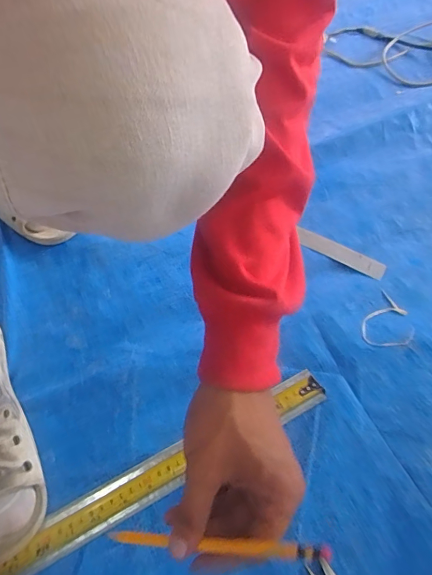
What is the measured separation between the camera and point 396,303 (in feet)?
1.65

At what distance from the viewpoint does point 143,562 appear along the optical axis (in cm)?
37.5

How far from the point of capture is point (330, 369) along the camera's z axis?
466mm

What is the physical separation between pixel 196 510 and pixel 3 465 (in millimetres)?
217

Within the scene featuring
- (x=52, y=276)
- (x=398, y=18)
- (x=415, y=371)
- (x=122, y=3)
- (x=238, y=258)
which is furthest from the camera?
(x=398, y=18)

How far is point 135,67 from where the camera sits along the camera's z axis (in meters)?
0.14

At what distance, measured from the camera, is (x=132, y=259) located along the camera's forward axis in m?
0.53

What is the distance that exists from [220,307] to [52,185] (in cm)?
14.0

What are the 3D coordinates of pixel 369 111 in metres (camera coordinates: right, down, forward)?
(0.259, -0.298, 0.692)

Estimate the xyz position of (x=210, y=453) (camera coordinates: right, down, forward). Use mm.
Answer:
(-3, 101, 249)

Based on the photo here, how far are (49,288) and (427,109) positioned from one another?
65.7 centimetres

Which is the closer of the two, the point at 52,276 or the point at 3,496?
the point at 3,496

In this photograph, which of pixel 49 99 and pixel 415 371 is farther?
pixel 415 371

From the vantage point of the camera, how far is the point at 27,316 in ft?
1.63

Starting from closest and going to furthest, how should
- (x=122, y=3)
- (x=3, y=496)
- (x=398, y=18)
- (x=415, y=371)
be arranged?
(x=122, y=3)
(x=3, y=496)
(x=415, y=371)
(x=398, y=18)

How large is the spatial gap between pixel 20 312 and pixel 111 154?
0.41 metres

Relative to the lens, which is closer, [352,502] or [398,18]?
[352,502]

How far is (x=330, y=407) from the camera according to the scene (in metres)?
0.44

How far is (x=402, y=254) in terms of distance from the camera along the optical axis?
1.774 ft

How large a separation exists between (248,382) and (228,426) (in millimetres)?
30

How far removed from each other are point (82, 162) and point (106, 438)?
13.76 inches

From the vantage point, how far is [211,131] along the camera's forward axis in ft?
0.55

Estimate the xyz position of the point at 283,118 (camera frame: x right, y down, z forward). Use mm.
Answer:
(42, -106, 256)
